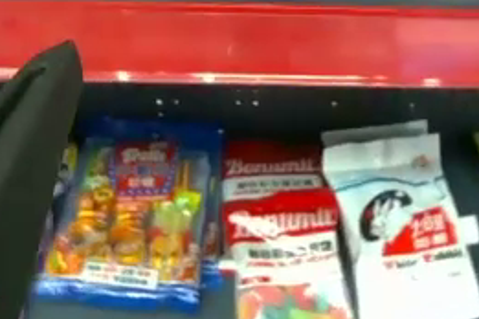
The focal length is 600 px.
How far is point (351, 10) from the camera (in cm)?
28.8
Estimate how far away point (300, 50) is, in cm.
29.2
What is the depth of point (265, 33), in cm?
28.9
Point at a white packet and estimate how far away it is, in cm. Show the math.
Position in the image: (417, 292)
Edge pixels: (349, 248), (457, 219)
Size in the image = √((457 − 349)² + (248 − 219)²) = 112 px
True size ≈ 12.3 cm
Depth = focal length × true size ÷ size in the image = 600 × 12.3 ÷ 112 = 65.9 cm
